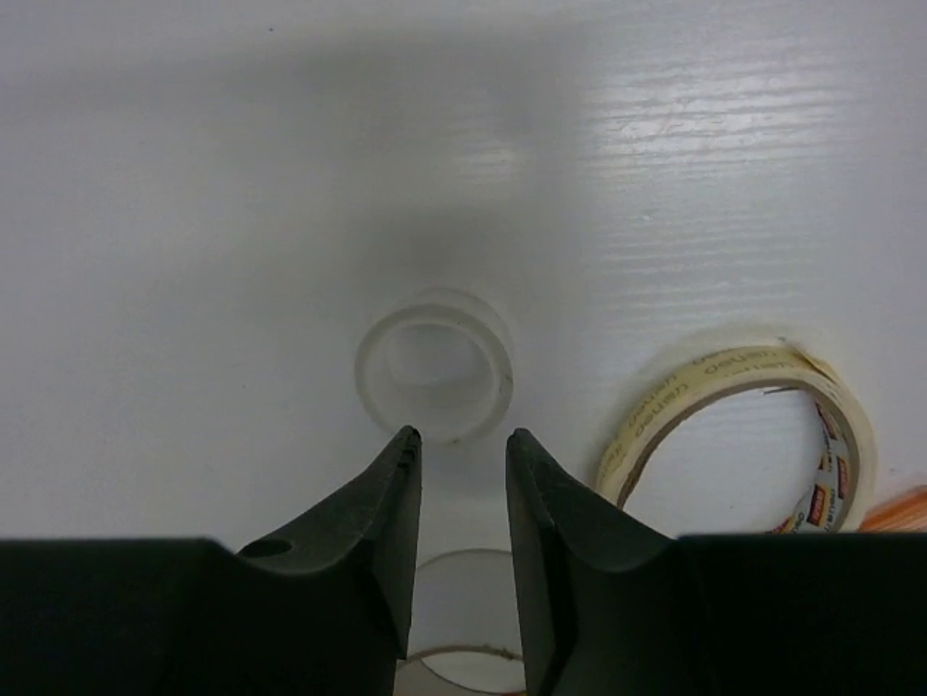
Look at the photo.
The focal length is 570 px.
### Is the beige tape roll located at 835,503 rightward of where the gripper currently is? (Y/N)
Y

